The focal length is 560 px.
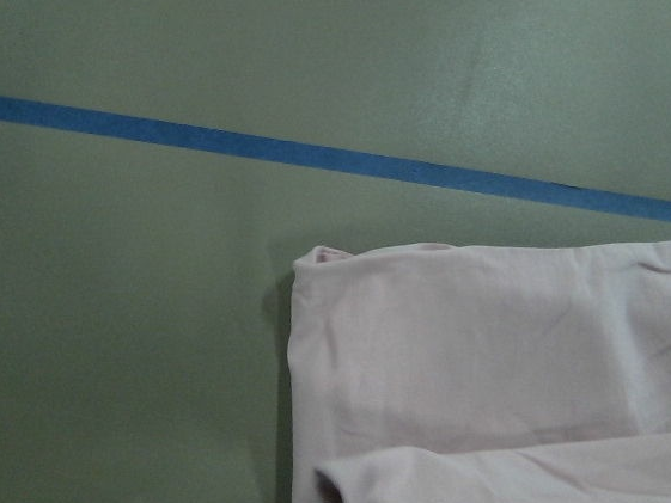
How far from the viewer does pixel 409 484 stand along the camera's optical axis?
0.607ft

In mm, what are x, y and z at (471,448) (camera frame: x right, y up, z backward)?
(52, -76, -215)

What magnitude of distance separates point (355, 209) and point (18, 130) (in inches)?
5.40

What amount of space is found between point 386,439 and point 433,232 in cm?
8.4

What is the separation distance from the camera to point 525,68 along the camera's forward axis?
0.258 metres

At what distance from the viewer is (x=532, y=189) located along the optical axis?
0.246 m

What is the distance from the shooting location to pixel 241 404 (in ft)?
0.685

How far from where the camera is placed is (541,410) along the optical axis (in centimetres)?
22.3

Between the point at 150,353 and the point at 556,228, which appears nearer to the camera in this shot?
the point at 150,353

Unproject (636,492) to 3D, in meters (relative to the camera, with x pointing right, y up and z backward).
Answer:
(0.117, -0.094, -0.220)

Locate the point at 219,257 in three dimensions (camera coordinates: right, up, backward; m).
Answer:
(-0.046, -0.002, -0.218)

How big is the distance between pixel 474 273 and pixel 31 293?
0.554 feet

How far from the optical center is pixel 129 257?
0.212 meters

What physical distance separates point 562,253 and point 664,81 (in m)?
0.110

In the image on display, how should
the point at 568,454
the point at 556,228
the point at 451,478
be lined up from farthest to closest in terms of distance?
the point at 556,228
the point at 568,454
the point at 451,478

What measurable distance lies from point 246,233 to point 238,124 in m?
0.046

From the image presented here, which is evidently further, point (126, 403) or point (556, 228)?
point (556, 228)

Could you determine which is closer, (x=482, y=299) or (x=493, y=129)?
(x=482, y=299)

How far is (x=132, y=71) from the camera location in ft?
0.742

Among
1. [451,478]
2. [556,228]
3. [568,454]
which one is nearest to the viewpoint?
[451,478]

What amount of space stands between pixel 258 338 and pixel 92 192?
8.6 centimetres

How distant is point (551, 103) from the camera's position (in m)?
0.256

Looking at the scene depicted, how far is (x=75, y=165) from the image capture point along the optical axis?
216 mm
